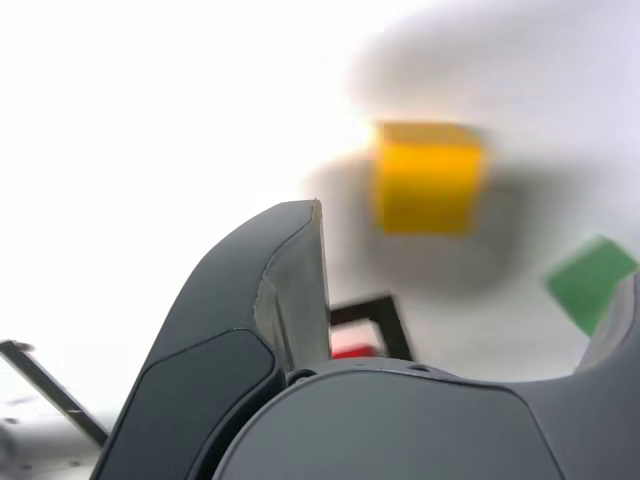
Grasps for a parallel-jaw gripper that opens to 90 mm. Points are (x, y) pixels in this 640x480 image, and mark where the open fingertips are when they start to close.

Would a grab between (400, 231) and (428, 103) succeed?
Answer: Yes

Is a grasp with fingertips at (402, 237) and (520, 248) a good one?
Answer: No

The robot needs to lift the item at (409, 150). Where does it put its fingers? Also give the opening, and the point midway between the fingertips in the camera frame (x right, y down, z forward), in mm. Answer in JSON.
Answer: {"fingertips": [[352, 170], [484, 174]], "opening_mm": 65, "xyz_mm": [50, -33, 192]}

